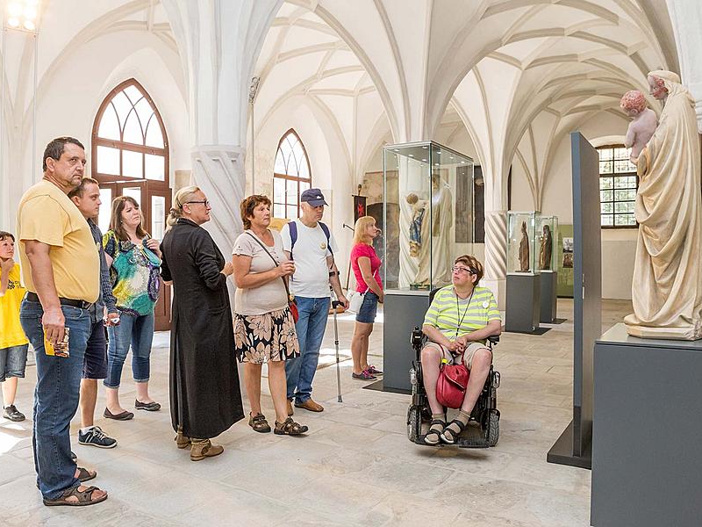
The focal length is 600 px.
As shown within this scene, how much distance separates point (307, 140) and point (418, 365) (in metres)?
13.1

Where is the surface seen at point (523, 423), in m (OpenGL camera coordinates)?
(1.43, -1.33, -4.98)

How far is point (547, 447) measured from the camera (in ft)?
14.3

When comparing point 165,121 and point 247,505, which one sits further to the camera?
point 165,121

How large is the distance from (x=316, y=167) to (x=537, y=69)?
6549 mm

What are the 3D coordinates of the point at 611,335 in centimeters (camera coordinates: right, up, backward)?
(142, -39, -326)

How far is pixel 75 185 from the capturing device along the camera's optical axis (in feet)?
10.9

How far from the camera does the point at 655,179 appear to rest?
307cm

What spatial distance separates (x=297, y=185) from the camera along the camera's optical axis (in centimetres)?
1644

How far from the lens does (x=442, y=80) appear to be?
988 cm

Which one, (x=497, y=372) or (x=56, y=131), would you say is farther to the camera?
(x=56, y=131)

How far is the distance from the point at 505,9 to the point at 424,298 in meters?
6.06

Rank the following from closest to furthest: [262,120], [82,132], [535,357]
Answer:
1. [535,357]
2. [82,132]
3. [262,120]

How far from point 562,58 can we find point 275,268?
35.7 feet

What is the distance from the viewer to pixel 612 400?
116 inches

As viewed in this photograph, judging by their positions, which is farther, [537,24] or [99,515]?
[537,24]

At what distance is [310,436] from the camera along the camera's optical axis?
179 inches

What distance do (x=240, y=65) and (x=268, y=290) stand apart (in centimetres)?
268

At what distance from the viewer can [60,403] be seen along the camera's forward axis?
3.20 meters

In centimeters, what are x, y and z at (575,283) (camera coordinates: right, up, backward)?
(151, -13, -405)

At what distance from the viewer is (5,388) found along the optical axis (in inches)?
195

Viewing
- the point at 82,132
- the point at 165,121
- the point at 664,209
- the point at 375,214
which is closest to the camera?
the point at 664,209

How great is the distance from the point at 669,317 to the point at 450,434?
154cm
